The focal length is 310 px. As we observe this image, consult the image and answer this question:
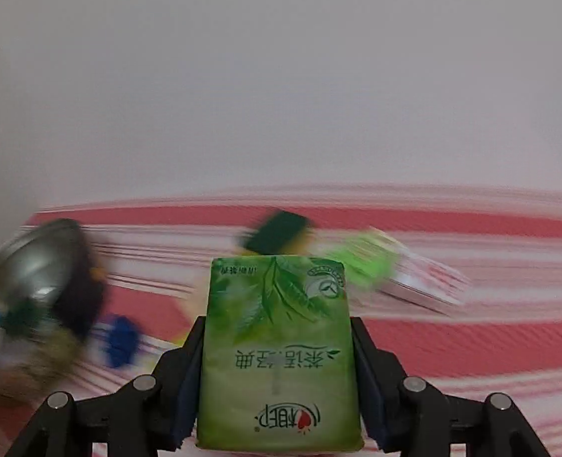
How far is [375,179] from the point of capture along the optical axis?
43.0 cm

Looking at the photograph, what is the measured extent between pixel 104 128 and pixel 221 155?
8.68 inches

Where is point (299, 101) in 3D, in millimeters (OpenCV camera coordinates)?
(24, -165, 383)

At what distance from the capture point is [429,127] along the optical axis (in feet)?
1.207

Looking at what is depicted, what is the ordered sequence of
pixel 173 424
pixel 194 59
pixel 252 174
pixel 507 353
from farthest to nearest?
pixel 252 174
pixel 194 59
pixel 507 353
pixel 173 424

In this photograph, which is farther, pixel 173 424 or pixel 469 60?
pixel 469 60

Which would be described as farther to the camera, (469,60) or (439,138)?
(439,138)

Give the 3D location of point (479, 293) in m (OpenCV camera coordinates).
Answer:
(0.185, 0.058, 0.244)

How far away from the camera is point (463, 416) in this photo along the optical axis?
0.207 ft

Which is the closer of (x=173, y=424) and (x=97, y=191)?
(x=173, y=424)

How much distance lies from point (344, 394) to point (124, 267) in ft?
1.188

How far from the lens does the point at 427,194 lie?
389mm

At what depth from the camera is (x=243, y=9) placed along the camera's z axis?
31.4 centimetres

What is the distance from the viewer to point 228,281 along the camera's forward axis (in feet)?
0.373

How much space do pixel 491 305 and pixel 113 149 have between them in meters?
0.579

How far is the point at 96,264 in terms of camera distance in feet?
1.154

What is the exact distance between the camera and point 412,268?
0.245 meters

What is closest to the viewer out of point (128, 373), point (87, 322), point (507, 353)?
point (507, 353)

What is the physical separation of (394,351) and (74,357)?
31.2 centimetres

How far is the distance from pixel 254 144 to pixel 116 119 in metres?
0.239

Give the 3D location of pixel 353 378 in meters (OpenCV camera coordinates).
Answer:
(0.024, 0.049, 0.091)

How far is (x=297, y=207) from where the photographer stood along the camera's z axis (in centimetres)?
40.9

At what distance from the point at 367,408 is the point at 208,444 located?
51 mm
